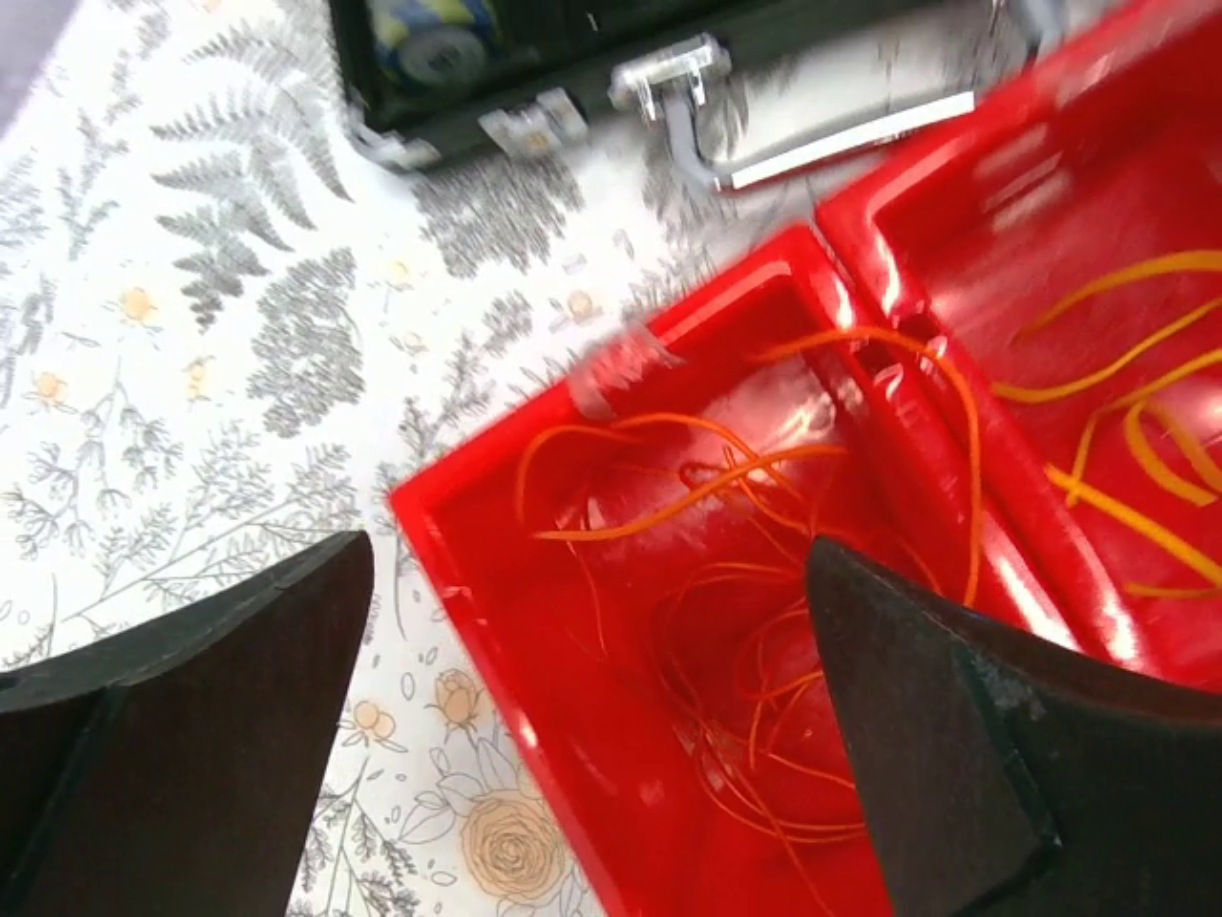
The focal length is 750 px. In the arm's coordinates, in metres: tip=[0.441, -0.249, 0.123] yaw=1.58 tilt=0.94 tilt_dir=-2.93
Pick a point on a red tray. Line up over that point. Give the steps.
Red tray: at (1083, 172)
Going straight down, the gripper lands at: (671, 532)
Error right in the picture ~ 0.119 m
Error up in the picture ~ 0.103 m
Picture right, in the arm's axes = (cos(yaw), sin(yaw)) = (cos(1.58), sin(1.58)) = (-0.009, 1.000)
Picture up, in the arm's axes = (-sin(yaw), cos(yaw)) = (-1.000, -0.009)
Move = error right * picture right + error up * picture up = 0.119 * (-0.009, 1.000) + 0.103 * (-1.000, -0.009) = (-0.104, 0.118) m
New position = tip + move = (0.441, -0.249) + (-0.104, 0.118) = (0.337, -0.131) m
Length of the move = sqrt((-0.104)**2 + 0.118**2) = 0.157 m
Lined up to begin with (within 0.02 m)? 0.157 >= 0.02, so no
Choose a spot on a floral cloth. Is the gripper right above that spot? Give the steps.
Floral cloth: at (256, 325)
Going straight down, the gripper lands at: (671, 532)
Error right in the picture ~ -0.163 m
Error up in the picture ~ 0.077 m
Picture right, in the arm's axes = (cos(yaw), sin(yaw)) = (cos(1.58), sin(1.58)) = (-0.009, 1.000)
Picture up, in the arm's axes = (-sin(yaw), cos(yaw)) = (-1.000, -0.009)
Move = error right * picture right + error up * picture up = -0.163 * (-0.009, 1.000) + 0.077 * (-1.000, -0.009) = (-0.076, -0.164) m
New position = tip + move = (0.441, -0.249) + (-0.076, -0.164) = (0.365, -0.413) m
Length of the move = sqrt((-0.076)**2 + (-0.164)**2) = 0.181 m
Lined up (within 0.02 m)? 0.181 >= 0.02, so no
